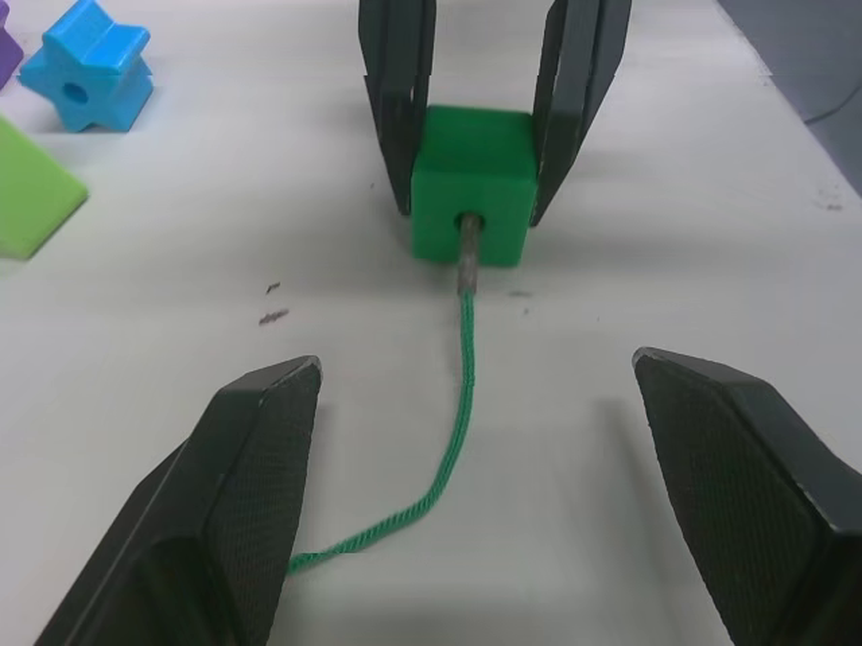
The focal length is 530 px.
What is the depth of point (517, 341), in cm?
12.4
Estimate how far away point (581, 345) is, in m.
0.123
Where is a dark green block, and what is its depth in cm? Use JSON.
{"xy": [477, 158], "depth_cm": 12.0}
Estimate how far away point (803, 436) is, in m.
0.065
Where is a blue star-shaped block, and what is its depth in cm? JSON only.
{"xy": [88, 67], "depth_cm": 16.7}
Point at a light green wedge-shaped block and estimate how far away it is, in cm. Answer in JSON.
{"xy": [41, 194], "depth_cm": 15.1}
